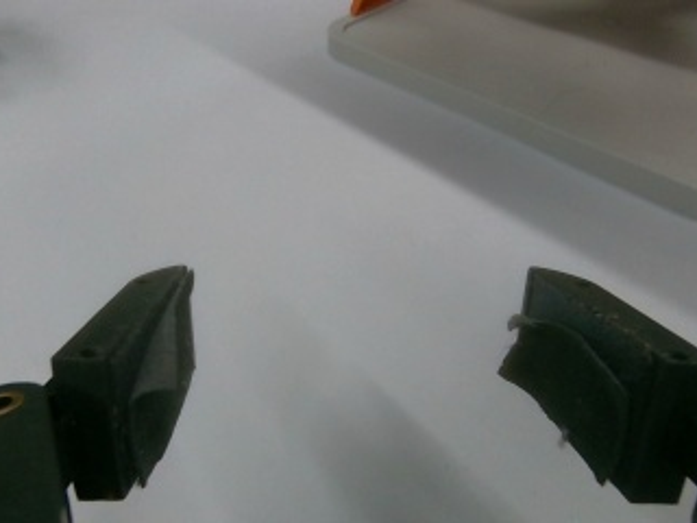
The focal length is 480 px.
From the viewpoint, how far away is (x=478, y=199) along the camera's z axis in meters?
0.207

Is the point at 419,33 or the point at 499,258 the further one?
the point at 419,33

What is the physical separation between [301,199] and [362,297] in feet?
0.194

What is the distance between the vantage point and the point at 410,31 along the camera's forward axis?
294 mm

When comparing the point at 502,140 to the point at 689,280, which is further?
the point at 502,140

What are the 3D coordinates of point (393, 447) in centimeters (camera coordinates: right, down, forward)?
(1.3, 5.4, 13.9)

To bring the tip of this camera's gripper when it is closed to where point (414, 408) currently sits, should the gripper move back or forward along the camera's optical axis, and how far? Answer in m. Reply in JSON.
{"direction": "forward", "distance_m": 0.034}

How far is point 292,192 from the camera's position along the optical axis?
21.1cm

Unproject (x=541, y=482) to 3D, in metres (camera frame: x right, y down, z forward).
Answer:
(0.052, 0.061, 0.133)

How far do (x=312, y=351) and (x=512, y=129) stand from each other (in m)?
0.150

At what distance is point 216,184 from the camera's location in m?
0.215

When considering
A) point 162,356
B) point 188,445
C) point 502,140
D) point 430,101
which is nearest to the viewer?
point 162,356

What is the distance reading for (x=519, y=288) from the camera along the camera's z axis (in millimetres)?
176

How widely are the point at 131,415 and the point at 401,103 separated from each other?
22.6cm

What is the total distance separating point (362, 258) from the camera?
0.608 ft

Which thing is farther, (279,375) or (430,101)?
(430,101)

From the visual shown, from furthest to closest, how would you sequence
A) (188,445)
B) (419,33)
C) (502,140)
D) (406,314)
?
(419,33) → (502,140) → (406,314) → (188,445)

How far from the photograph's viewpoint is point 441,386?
0.496ft

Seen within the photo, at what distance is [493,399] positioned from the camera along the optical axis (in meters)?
0.149

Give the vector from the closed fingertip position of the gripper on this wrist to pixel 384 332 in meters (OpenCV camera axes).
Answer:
(0.012, 0.018, 0.051)

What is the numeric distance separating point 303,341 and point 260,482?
0.047 m

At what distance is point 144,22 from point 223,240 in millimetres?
242

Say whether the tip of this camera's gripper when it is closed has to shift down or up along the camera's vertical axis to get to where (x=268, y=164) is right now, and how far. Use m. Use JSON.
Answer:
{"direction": "up", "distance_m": 0.053}

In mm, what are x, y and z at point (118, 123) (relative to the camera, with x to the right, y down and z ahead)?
(-126, -76, 250)

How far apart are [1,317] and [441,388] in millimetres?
162

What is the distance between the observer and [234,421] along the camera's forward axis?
14.3 centimetres

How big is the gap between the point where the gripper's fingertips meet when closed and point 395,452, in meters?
0.056
